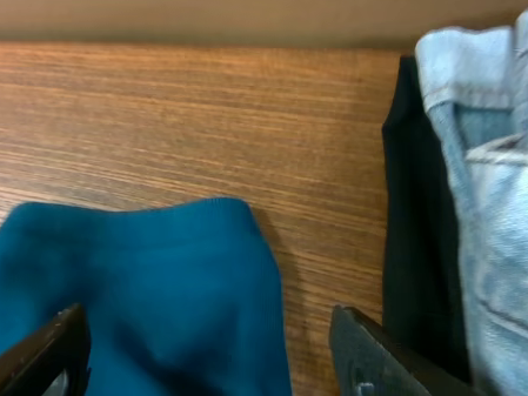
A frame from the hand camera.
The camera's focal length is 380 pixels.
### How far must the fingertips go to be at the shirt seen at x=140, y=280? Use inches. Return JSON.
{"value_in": 2.8}

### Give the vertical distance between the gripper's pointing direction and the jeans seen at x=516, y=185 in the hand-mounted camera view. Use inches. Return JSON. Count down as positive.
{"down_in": -1.4}

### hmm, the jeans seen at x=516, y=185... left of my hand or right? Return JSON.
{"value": "right"}

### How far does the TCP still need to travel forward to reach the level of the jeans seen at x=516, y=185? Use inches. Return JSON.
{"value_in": 0.3}

